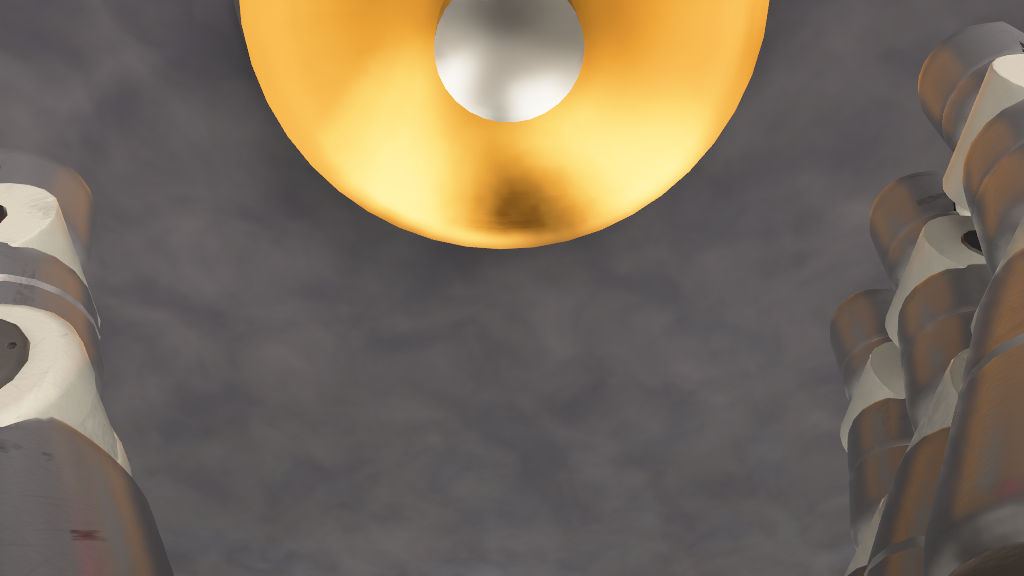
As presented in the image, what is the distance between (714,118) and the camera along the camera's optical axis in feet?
0.843

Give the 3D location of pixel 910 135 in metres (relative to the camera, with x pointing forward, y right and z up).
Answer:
(0.318, 0.165, 0.063)

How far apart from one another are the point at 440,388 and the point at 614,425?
9.7 cm

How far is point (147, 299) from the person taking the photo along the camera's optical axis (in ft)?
1.157

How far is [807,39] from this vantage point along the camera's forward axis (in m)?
0.292

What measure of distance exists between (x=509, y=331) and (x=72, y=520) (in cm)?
29.6

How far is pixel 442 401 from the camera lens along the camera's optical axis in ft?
1.306

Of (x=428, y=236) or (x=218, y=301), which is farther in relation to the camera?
(x=218, y=301)

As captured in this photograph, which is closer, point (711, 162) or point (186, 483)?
point (711, 162)

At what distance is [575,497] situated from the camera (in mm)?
448

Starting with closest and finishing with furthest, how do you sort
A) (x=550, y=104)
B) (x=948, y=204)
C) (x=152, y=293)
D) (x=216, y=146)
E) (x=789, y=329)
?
(x=948, y=204) → (x=550, y=104) → (x=216, y=146) → (x=152, y=293) → (x=789, y=329)

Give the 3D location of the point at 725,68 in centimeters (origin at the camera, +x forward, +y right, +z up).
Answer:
(24.4, 6.8, 7.0)

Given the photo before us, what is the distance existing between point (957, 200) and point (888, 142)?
0.708 feet

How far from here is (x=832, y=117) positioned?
1.023 feet

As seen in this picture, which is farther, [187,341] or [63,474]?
[187,341]

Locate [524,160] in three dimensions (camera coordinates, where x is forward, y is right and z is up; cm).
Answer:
(26.0, 0.4, 4.3)

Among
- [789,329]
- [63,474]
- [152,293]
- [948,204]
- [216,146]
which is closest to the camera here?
[63,474]

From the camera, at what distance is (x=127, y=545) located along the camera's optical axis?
0.081 meters

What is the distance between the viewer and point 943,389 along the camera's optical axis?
10.5 centimetres

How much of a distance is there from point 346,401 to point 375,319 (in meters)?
0.057

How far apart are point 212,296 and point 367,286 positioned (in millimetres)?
72

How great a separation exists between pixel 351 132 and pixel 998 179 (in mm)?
194

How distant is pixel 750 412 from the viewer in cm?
41.1
